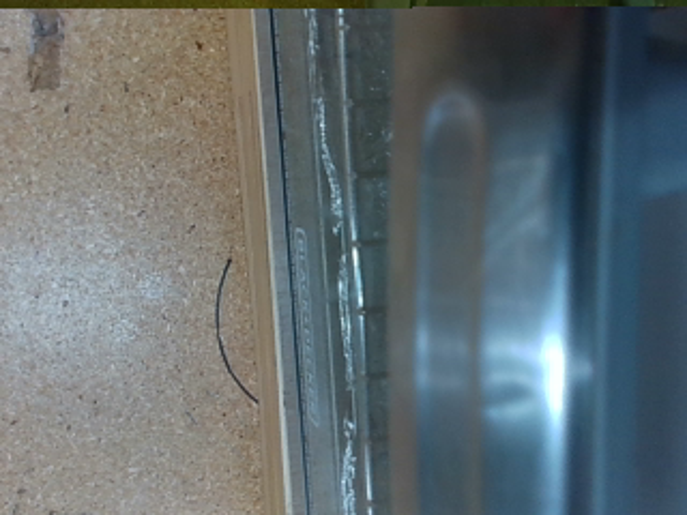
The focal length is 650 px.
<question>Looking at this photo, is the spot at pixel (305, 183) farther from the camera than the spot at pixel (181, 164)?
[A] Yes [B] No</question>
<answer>B</answer>
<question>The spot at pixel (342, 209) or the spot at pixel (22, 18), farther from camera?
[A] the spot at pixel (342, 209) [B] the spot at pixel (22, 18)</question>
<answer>B</answer>
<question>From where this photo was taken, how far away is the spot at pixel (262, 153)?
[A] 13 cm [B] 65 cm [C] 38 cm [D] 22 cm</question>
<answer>D</answer>
